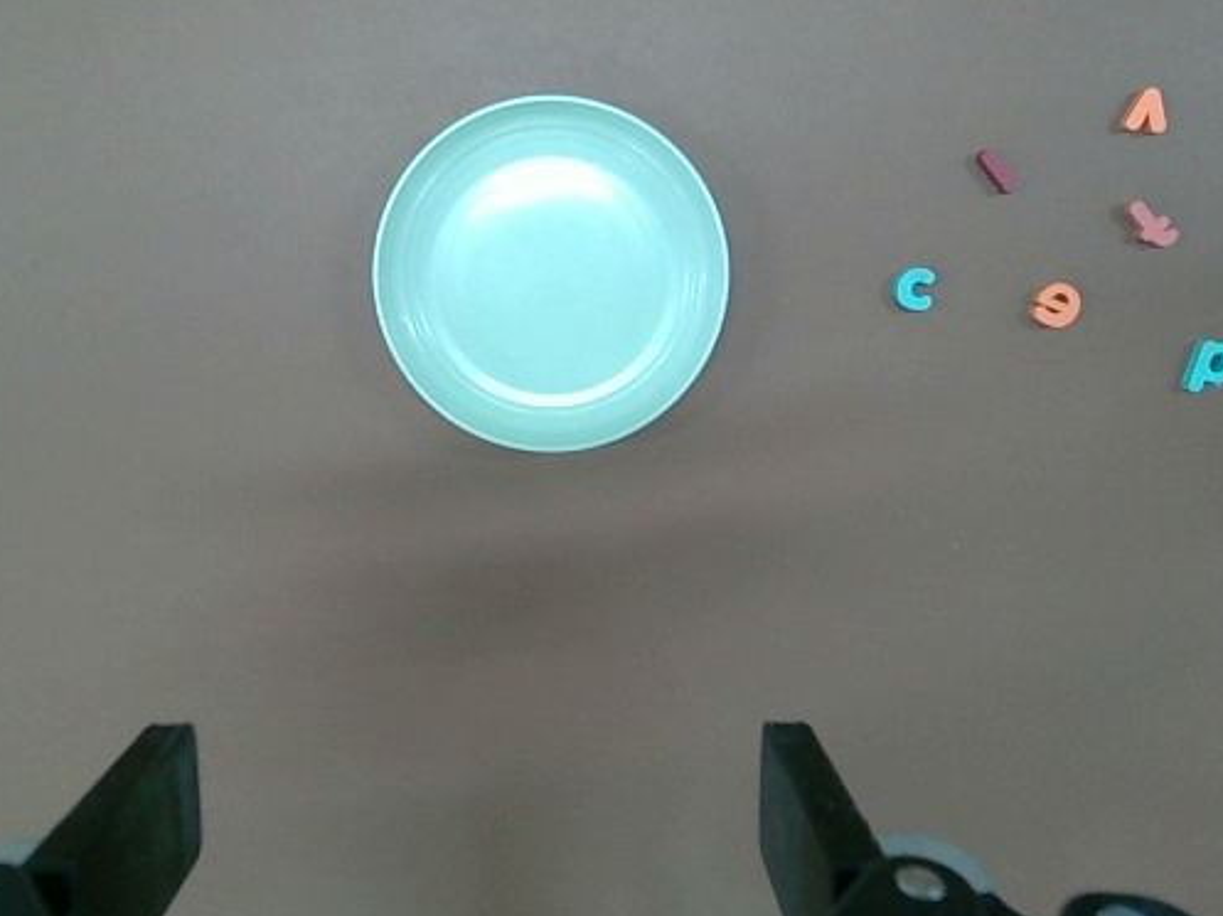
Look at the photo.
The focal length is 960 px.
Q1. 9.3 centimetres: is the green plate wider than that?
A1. yes

